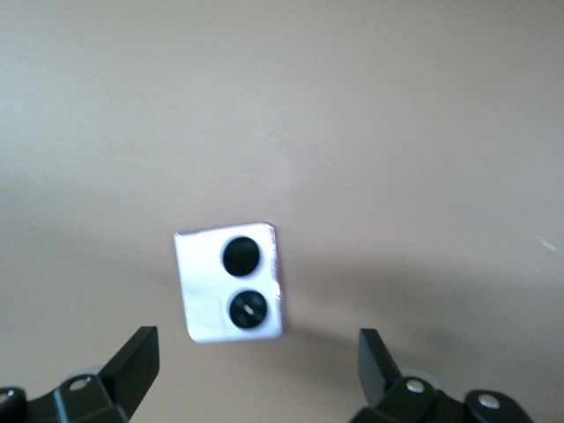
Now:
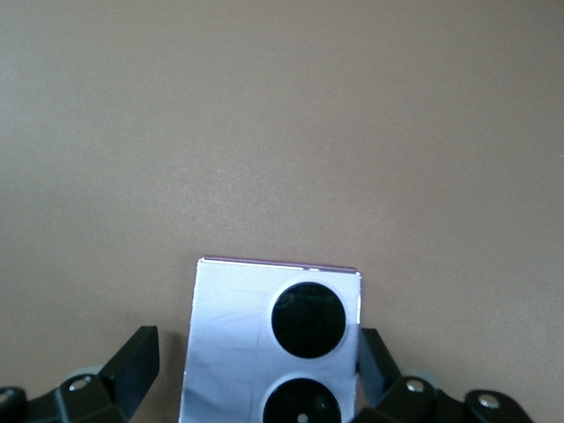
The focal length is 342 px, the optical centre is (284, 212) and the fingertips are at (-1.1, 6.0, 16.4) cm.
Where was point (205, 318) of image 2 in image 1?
[185, 267]
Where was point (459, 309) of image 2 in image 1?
[341, 232]
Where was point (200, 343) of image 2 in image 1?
[187, 281]
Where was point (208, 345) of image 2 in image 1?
[191, 282]
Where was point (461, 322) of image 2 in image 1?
[343, 239]
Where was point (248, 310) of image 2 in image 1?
[206, 258]
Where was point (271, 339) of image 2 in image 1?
[222, 271]
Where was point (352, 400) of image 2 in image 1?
[275, 296]
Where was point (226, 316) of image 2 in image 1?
[196, 264]
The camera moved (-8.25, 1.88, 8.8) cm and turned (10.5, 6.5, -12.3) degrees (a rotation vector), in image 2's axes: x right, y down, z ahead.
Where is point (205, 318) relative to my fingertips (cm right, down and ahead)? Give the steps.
Match in image 1: (185, 267)
Lens distortion: small
Corrected for the turn = (185, 267) rotated by (-10.5, -6.5, 12.3) degrees = (119, 308)
Disparity in x = 119 - 205 = -86 px
Pixels from centre = 119 - 284 = -165 px
Depth = (focal length * move right - pixels from centre * move ahead) / disparity = (342 * (-8.25) - (-165) * 8.8) / (-86) = (-2821.5 - (-1452)) / (-86) = -1369.5 / (-86) = 15.9 cm
Right of the camera = (x - centre x) * depth / focal length = (205 - 284) * 15.9 / 342 = -3.7 cm
Down from the camera = (y - centre y) * depth / focal length = (318 - 212) * 15.9 / 342 = 4.9 cm
Offset = (right, down, depth) - fingertips = (-3.7, 4.9, 15.9) - (-1.1, 6.0, 16.4) = (-2.6, -1.1, -0.5) cm
Between the fingers? maybe
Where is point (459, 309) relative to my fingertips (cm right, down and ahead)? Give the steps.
Match in image 1: (341, 232)
Lens distortion: small
Corrected for the turn = (341, 232) rotated by (-10.5, -6.5, 12.3) degrees = (291, 303)
Disparity in x = 291 - 459 = -168 px
Pixels from centre = 291 - 284 = 7 px
Depth = (focal length * move right - pixels from centre * move ahead) / disparity = (342 * (-8.25) - 7 * 8.8) / (-168) = (-2821.5 - 61.6) / (-168) = -2883.1 / (-168) = 17.2 cm
Right of the camera ≈ 9.0 cm
Down from the camera ≈ 4.9 cm
Offset = (right, down, depth) - fingertips = (9.0, 4.9, 17.2) - (-1.1, 6.0, 16.4) = (10.1, -1.1, 0.8) cm
Between the fingers? no
